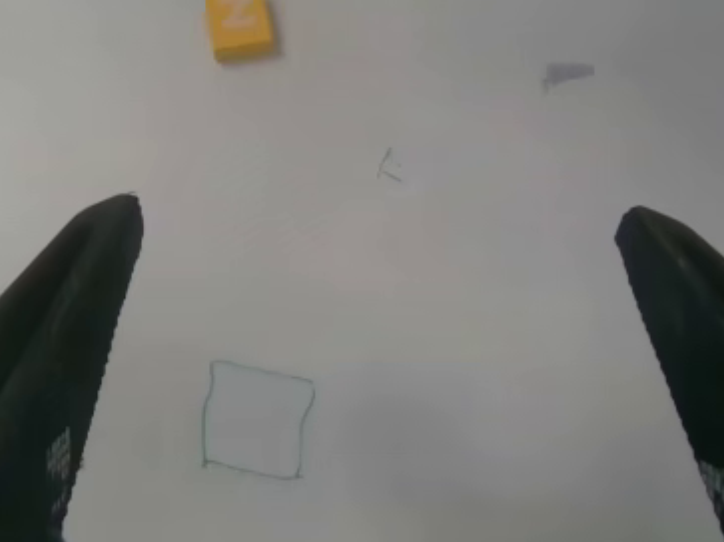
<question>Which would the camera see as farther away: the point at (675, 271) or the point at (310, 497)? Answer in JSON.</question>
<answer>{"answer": "point at (310, 497)"}</answer>
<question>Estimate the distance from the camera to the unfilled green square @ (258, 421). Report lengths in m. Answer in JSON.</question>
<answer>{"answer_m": 0.305}</answer>
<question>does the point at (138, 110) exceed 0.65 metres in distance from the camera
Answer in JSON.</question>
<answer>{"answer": false}</answer>
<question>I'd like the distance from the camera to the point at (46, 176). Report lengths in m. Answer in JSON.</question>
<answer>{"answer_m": 0.297}</answer>
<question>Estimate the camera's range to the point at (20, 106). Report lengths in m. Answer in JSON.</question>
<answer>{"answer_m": 0.297}</answer>
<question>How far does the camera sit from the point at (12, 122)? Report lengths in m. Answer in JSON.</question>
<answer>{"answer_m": 0.296}</answer>
